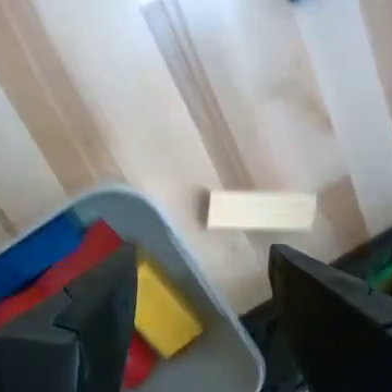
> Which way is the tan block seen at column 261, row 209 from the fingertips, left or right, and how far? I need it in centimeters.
Right by 4.8 cm
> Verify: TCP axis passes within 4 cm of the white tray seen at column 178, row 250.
No
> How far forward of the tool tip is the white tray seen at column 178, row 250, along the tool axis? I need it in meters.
0.118 m
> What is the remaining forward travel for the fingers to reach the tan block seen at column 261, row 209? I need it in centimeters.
12.3 cm
